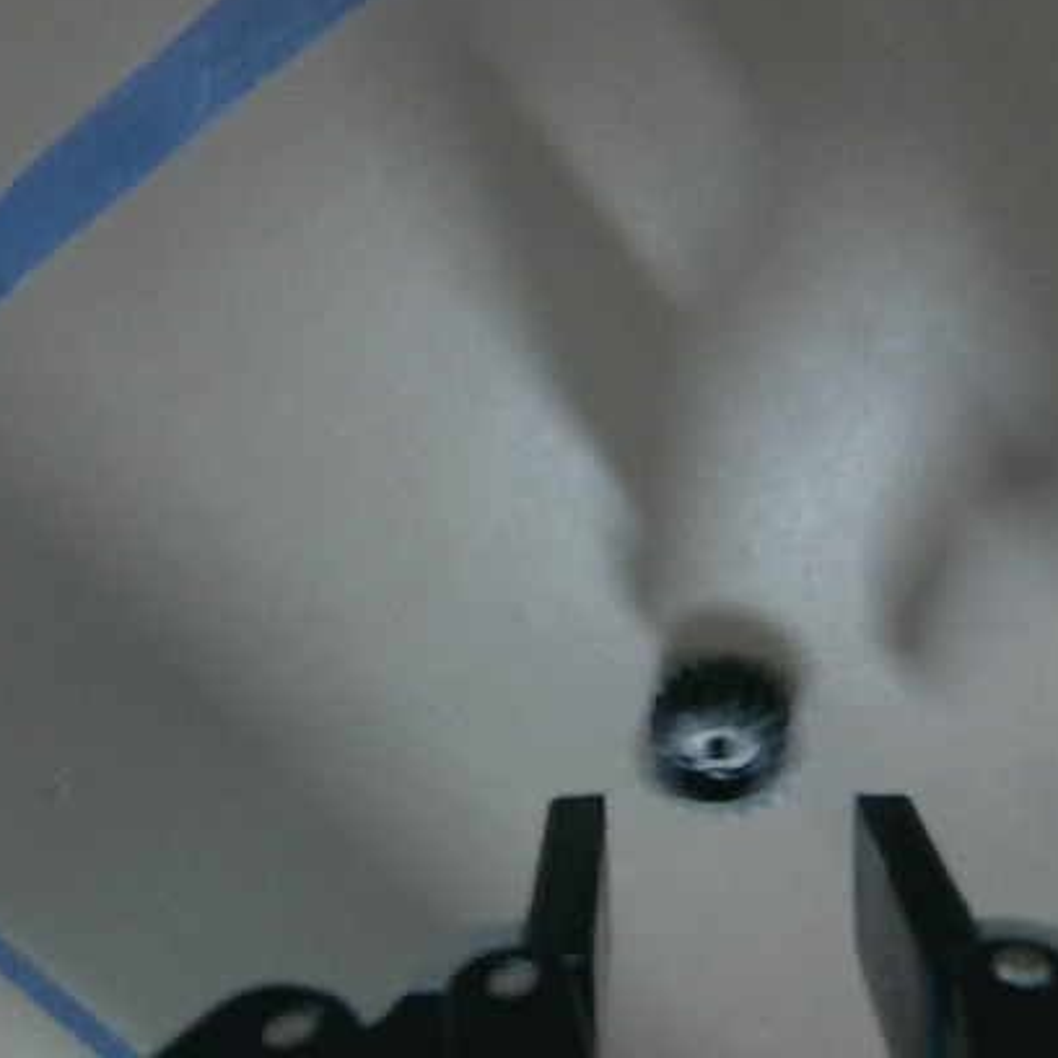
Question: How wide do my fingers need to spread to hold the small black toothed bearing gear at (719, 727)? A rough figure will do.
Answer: 0.02 m

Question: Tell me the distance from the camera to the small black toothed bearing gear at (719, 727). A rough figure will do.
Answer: 0.18 m

